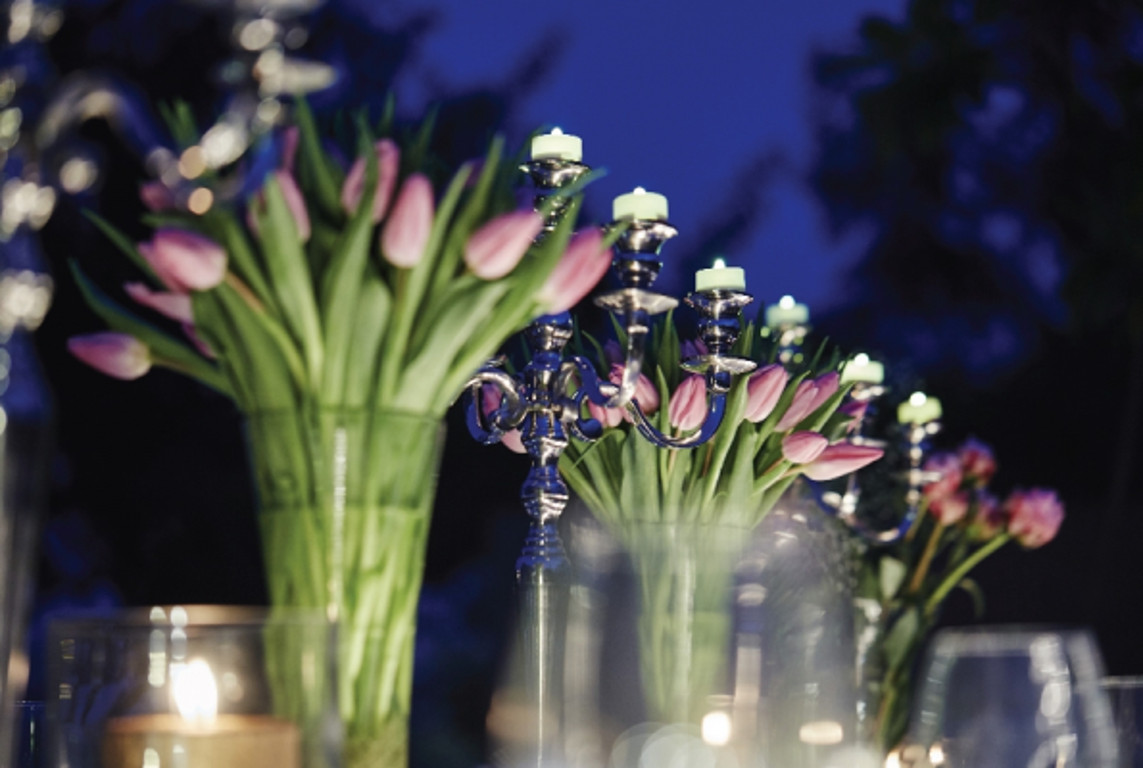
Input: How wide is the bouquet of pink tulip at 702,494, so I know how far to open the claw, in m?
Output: Looks like 0.228 m.
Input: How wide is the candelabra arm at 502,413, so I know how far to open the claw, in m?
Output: Looks like 0.056 m.
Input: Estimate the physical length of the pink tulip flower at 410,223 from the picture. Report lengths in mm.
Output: 54 mm end to end.
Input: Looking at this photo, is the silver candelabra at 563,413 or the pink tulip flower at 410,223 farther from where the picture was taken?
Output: It's the silver candelabra.
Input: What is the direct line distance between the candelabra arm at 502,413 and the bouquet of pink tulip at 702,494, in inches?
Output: It's about 6.6 in.
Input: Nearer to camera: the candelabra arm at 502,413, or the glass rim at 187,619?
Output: The closer one is the glass rim.
